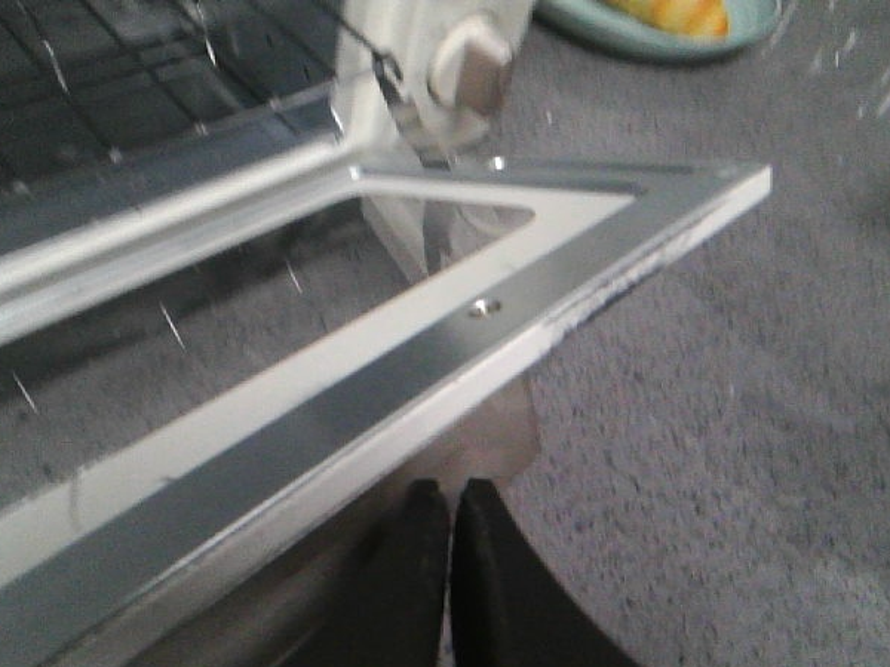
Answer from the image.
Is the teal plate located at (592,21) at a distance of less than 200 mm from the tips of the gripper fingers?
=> No
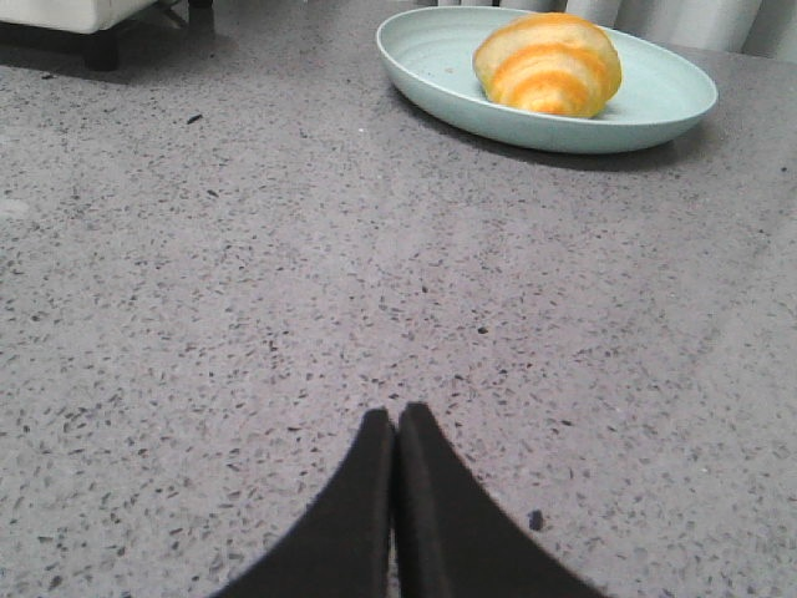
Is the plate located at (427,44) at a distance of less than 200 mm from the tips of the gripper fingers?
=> No
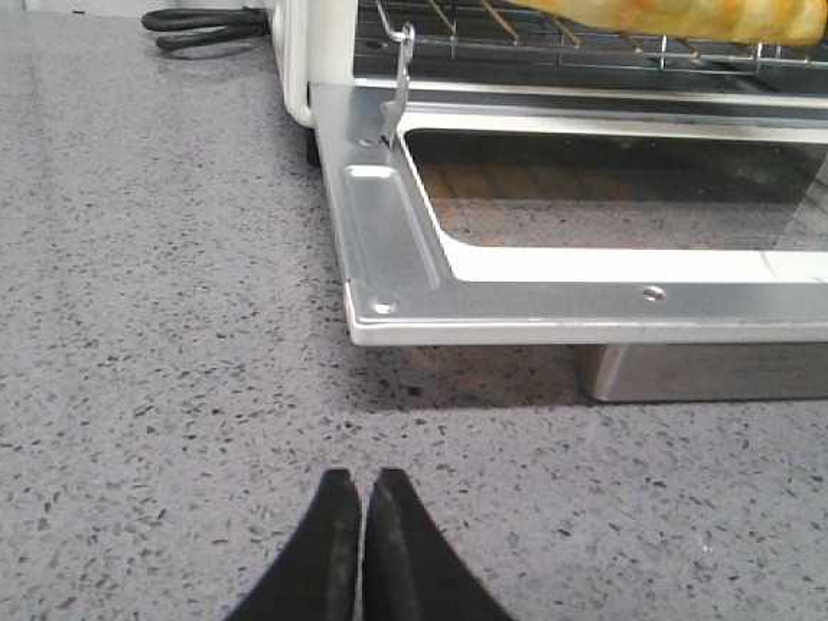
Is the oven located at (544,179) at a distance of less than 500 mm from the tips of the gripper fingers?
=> Yes
